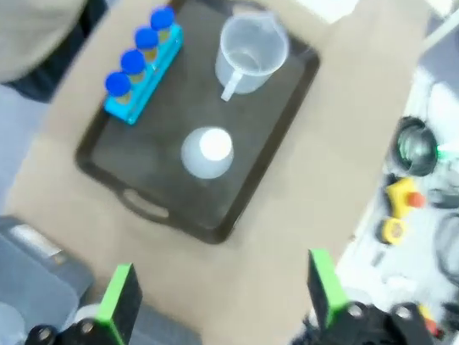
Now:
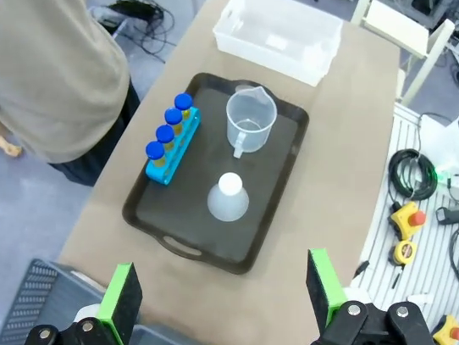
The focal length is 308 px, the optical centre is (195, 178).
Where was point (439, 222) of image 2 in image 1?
[431, 204]
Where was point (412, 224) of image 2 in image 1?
[409, 203]
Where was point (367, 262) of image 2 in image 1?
[353, 235]
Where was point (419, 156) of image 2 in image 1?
[425, 128]
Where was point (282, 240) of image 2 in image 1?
[266, 207]
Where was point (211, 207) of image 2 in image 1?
[185, 159]
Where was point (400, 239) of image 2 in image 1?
[390, 215]
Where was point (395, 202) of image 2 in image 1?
[390, 172]
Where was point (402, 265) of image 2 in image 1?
[387, 243]
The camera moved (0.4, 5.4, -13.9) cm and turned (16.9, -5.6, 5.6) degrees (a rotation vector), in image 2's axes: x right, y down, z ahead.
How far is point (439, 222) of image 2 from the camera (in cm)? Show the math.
In image 1: (431, 204)
Lens distortion: too large to triangulate
Depth by eye ≈ 69.6 cm
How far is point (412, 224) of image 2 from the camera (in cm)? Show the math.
In image 1: (409, 203)
Lens distortion: too large to triangulate
Depth by eye ≈ 64.9 cm
